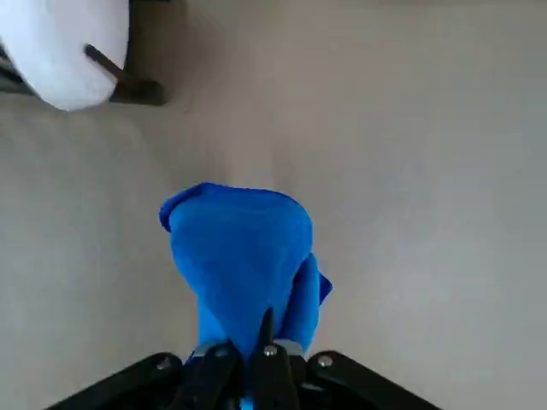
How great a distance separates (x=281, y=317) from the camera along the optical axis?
159 millimetres

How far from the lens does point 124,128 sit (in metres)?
0.341

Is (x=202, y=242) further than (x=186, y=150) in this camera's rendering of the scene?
No

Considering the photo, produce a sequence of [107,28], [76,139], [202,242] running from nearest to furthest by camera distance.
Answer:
[202,242] < [107,28] < [76,139]

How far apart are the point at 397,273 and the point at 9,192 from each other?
1.375ft

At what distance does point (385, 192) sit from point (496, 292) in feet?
0.564

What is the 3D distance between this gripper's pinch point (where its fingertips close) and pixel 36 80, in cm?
19.9

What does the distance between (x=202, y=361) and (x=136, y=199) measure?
0.276 metres

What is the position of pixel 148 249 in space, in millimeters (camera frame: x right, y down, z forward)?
(-133, 46, 349)

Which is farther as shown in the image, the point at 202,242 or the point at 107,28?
the point at 107,28

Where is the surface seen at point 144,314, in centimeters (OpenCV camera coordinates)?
(-13.9, 11.6, 35.3)

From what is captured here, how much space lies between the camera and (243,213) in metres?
0.178

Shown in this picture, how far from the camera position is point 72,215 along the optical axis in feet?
1.126

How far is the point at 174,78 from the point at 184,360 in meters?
0.300

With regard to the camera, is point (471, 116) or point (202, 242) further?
point (471, 116)

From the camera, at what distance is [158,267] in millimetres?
351

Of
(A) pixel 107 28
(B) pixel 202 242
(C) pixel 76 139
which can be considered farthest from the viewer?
(C) pixel 76 139

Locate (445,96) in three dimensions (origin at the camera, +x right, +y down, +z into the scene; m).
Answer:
(0.184, -0.119, 0.354)

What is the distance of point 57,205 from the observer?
1.122 feet

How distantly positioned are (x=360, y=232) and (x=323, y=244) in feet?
0.138

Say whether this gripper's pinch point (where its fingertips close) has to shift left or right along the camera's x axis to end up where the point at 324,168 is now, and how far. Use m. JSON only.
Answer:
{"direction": "right", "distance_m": 0.061}

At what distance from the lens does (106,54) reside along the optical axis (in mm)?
252

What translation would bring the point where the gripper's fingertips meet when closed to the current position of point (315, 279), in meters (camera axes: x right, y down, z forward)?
(0.032, -0.013, 0.031)

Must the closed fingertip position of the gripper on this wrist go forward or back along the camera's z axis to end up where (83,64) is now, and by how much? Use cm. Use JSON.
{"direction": "forward", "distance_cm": 7.2}

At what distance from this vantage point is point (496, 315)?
14.63 inches

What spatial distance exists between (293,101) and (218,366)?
0.294m

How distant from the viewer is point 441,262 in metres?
0.365
